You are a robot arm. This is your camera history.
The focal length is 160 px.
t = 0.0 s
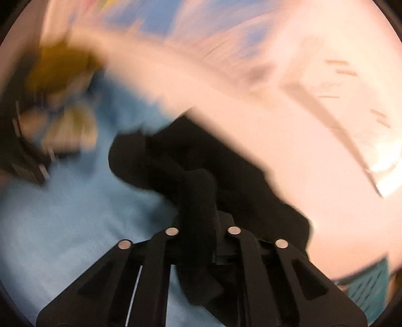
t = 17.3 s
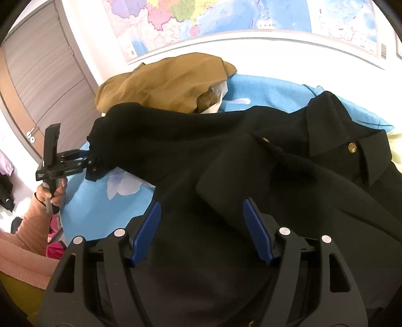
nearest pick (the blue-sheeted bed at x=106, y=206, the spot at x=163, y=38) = blue-sheeted bed at x=106, y=206
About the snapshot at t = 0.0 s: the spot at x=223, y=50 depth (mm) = 160
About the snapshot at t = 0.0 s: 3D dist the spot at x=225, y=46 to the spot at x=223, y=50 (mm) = 7
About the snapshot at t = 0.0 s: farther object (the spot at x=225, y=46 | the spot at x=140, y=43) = spot at x=140, y=43
